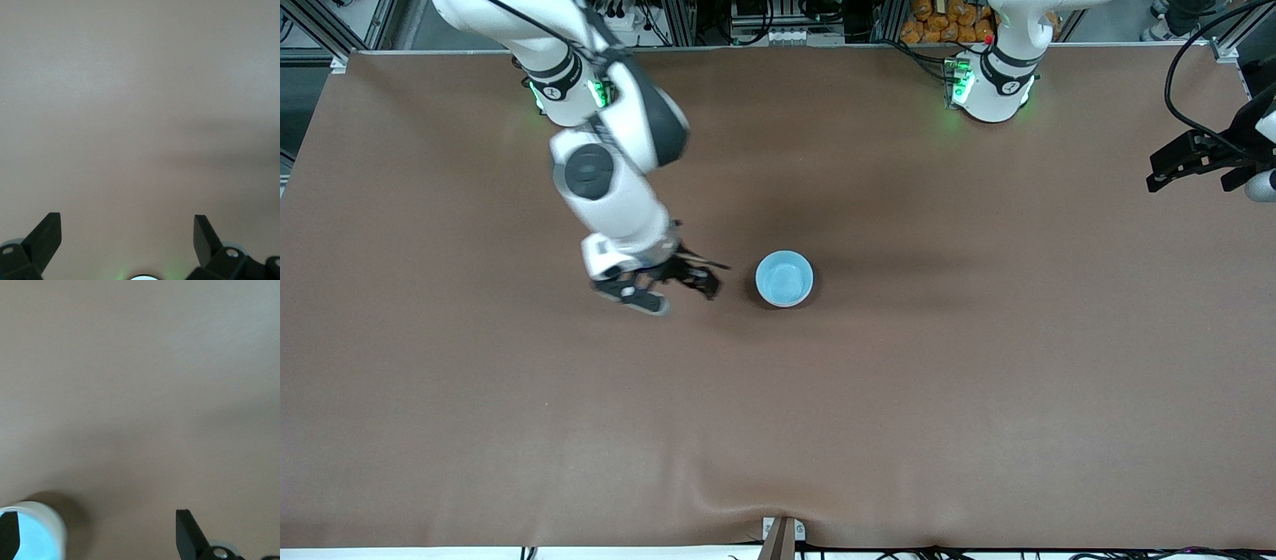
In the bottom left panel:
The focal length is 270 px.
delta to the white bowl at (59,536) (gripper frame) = Left 0.057 m / down 0.108 m / forward 0.156 m.
